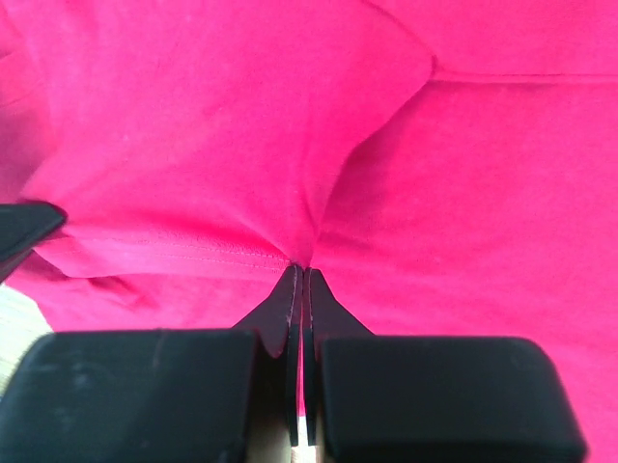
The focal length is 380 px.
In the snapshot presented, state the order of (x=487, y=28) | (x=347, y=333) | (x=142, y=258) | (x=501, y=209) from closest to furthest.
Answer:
(x=347, y=333) < (x=487, y=28) < (x=501, y=209) < (x=142, y=258)

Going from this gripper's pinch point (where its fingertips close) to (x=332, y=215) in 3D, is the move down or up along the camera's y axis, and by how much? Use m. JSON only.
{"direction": "up", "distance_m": 0.025}

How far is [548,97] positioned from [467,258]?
0.073 m

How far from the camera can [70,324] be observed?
0.261 m

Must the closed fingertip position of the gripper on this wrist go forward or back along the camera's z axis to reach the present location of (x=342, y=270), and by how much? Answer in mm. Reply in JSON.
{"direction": "forward", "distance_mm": 39}

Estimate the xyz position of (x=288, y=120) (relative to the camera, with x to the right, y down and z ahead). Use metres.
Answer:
(-0.010, -0.049, 0.165)

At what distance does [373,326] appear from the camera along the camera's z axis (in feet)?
0.652

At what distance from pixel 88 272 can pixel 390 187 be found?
0.183 m

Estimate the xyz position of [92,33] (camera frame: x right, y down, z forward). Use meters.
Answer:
(-0.107, -0.097, 0.184)

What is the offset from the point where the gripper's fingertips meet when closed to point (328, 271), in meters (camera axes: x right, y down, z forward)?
(0.012, 0.002, 0.040)

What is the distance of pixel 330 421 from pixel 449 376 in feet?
0.035

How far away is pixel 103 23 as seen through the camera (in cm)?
17.9

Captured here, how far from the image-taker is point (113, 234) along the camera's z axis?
0.660ft

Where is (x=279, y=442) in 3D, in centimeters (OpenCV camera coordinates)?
(-0.6, 3.8, 6.8)

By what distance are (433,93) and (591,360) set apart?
14.1 cm

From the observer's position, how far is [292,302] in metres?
0.103

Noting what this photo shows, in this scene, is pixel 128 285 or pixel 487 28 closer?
pixel 487 28

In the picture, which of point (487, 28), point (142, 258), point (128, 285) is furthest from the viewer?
point (128, 285)

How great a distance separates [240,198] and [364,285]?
0.245 feet

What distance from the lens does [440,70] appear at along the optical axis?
0.485 ft

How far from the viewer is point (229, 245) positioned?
0.628 feet

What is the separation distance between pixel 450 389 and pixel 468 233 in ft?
0.500

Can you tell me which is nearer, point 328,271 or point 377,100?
point 377,100

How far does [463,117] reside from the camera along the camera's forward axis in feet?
0.502

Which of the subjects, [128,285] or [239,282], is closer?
[239,282]

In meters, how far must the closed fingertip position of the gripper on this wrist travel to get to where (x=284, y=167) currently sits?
0.054

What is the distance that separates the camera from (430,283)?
18.3cm
